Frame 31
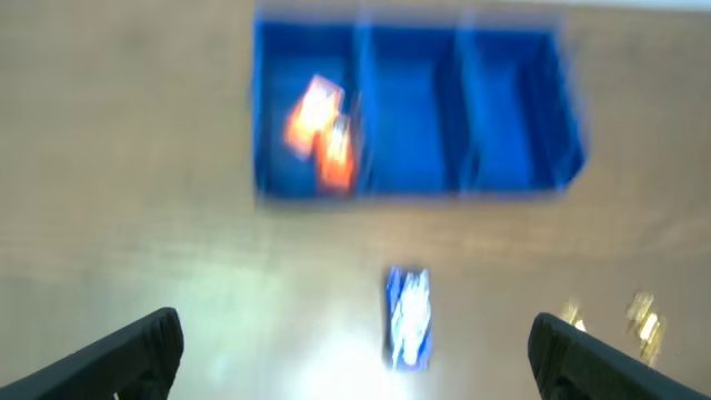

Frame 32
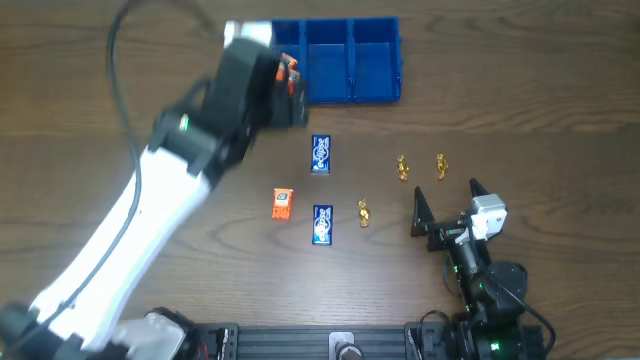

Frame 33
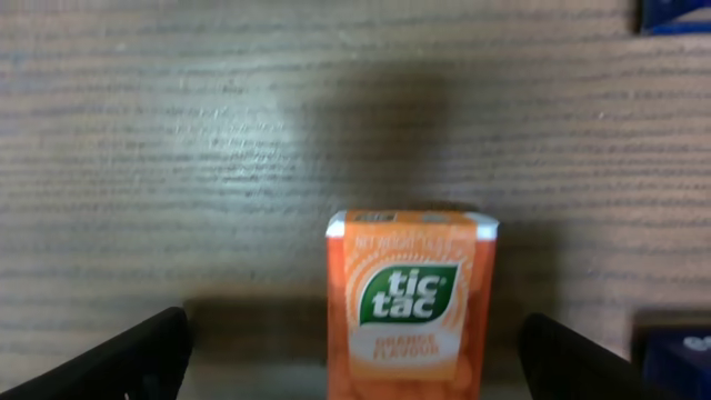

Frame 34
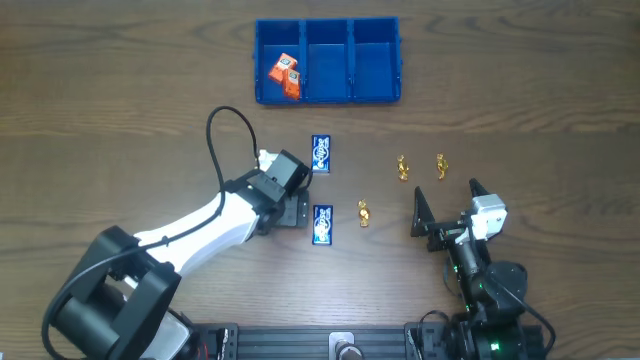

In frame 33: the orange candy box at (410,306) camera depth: 0.075 m
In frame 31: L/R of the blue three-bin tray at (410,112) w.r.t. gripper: right
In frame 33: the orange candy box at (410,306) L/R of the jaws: right
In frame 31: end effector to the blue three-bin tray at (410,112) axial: 0.334 m
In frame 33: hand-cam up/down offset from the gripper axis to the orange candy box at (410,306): up: 0.022 m
